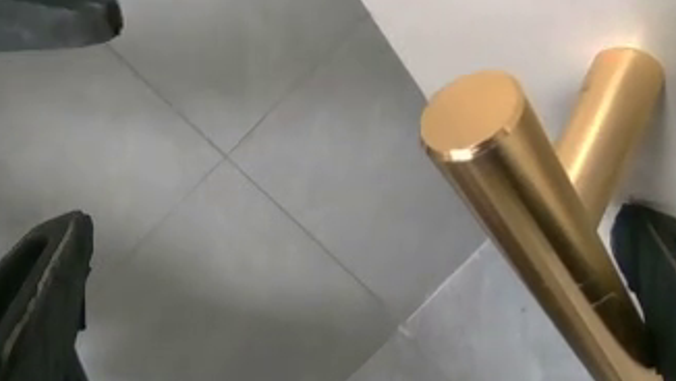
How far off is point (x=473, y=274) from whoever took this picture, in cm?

86.1 centimeters

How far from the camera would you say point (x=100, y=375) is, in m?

0.723 meters

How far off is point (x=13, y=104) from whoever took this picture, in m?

0.521 meters

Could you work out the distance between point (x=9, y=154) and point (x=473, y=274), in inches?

22.0 inches

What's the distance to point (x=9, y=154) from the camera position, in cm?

54.0 centimeters

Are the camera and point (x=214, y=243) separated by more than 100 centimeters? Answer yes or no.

no

